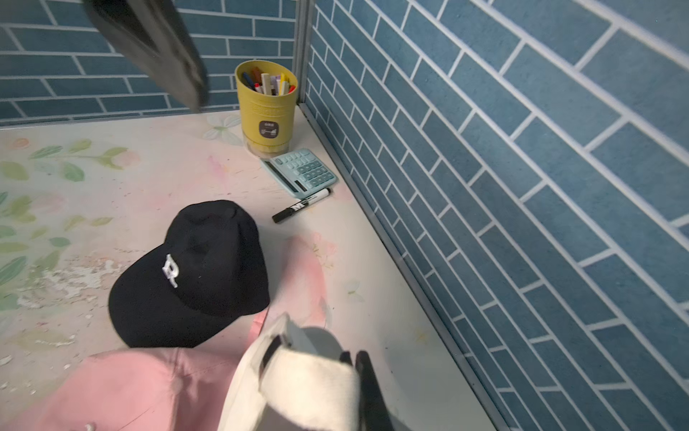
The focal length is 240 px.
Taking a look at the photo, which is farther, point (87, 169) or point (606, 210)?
point (87, 169)

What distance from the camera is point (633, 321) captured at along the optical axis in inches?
10.27

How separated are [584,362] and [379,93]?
498mm

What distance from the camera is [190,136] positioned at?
56.4cm

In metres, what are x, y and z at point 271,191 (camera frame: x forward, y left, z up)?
(0.550, 0.173, 0.068)

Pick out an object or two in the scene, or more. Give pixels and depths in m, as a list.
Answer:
- calculator (300,171): 0.566 m
- yellow pen cup (266,107): 0.473 m
- marker (302,205): 0.531 m

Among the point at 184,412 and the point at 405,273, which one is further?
the point at 405,273

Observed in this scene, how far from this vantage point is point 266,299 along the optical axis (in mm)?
402

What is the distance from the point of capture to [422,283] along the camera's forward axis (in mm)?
520

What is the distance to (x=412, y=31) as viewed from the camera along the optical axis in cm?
37.8

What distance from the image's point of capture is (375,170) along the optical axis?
1.783 feet

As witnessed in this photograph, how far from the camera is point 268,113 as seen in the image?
19.03 inches

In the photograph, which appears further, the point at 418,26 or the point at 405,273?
the point at 405,273

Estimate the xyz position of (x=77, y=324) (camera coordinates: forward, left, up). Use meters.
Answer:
(0.335, 0.376, -0.130)

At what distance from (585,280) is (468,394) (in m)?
0.29

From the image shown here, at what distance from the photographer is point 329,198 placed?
58.4 cm

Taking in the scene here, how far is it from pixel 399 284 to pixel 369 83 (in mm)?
391

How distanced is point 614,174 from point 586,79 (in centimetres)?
9.2
